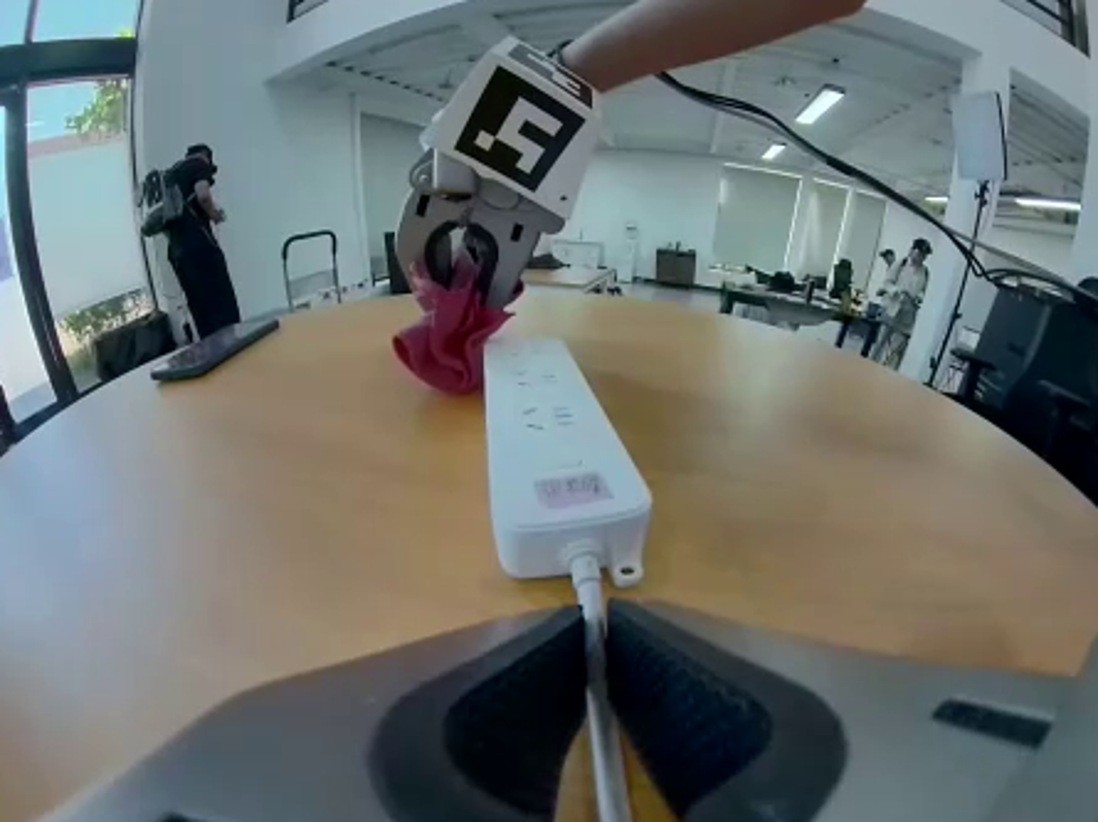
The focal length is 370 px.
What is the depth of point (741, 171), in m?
4.29
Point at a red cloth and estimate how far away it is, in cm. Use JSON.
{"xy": [452, 334], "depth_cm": 23.8}
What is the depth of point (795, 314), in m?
2.14
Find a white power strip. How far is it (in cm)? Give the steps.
Position in the image: (551, 457)
Opposite edges: (487, 461), (632, 461)
Size in the image = 632 - 487 = 145 px
True size ≈ 5.9 cm
Distance from the camera = focal length · true size / size in the image = 370 · 5.9 / 145 = 15.1 cm
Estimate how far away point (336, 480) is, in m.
0.16
